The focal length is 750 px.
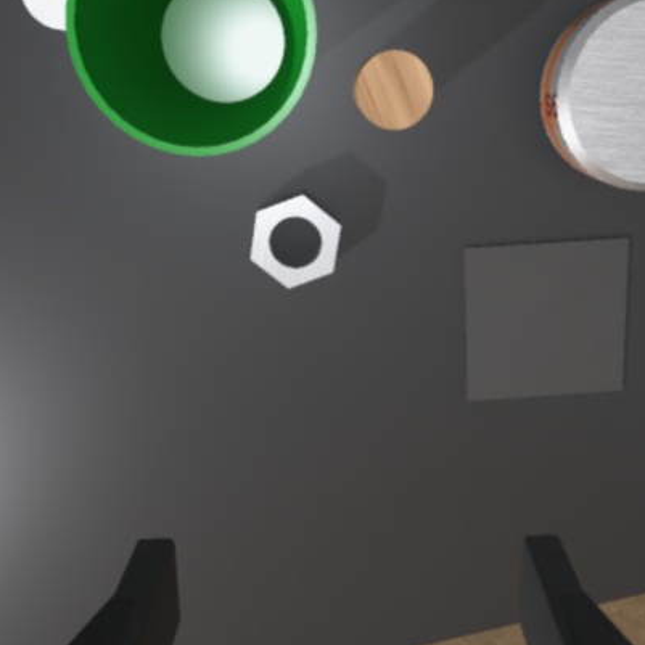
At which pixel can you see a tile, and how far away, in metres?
(546, 317), 0.376 metres

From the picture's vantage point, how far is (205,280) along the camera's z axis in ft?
1.228

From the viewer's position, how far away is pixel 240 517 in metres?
0.416

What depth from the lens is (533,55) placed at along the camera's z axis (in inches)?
13.31

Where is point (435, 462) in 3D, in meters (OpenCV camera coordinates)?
(0.060, 0.075, 0.405)

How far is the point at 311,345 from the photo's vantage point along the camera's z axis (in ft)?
1.262

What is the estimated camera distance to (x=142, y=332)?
15.08 inches

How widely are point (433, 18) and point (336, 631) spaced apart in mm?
334

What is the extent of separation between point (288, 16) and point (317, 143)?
2.56 inches

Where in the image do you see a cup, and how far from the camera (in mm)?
(190, 24), 333 mm

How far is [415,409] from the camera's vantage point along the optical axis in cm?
39.5

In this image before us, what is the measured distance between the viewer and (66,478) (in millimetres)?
409

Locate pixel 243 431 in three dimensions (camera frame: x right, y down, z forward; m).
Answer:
(-0.041, 0.057, 0.400)

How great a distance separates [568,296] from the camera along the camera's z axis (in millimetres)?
373

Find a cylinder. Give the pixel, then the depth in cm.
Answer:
[393, 89], 29.8 cm

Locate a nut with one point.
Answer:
[288, 264]

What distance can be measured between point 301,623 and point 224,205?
9.51 inches

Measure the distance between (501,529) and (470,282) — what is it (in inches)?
5.72
